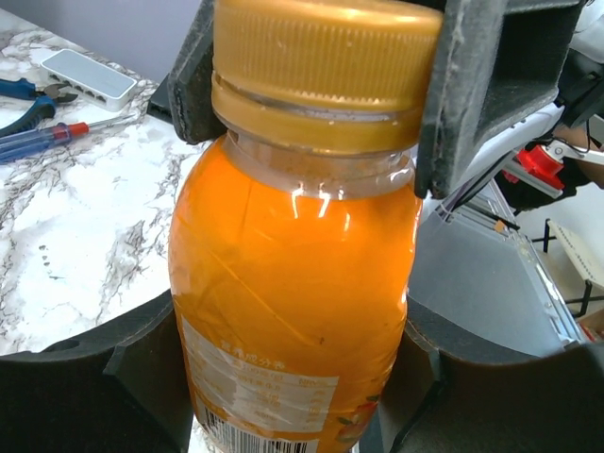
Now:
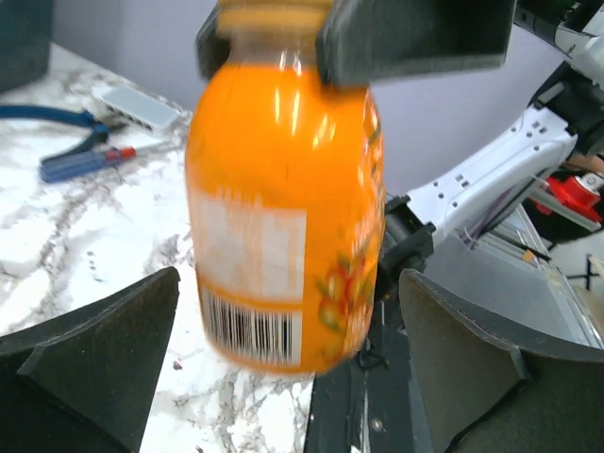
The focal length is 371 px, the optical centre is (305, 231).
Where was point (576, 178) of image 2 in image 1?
[542, 147]
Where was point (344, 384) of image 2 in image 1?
hidden
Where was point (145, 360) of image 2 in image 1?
on the gripper
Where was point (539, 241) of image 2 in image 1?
[508, 210]
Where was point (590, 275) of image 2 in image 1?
[548, 238]
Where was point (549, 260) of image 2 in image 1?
[518, 228]
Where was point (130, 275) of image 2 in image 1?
[93, 269]
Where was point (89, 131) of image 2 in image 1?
[30, 104]
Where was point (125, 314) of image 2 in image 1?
on the gripper
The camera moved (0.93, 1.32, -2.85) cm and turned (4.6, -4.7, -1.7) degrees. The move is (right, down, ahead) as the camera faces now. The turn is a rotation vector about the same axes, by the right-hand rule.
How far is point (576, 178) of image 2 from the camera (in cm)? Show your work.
Match in image 1: (542, 147)
Lens distortion: small
Without the rotation = (542, 147) rotated by (-4.6, 4.7, 1.7) degrees = (585, 182)
Shift in x = 585 - 576 = 9 px, too small to triangulate
Estimated depth ≈ 120.6 cm
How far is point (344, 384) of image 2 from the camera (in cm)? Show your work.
Match in image 1: hidden, so can't triangulate
Estimated depth ≈ 41.4 cm
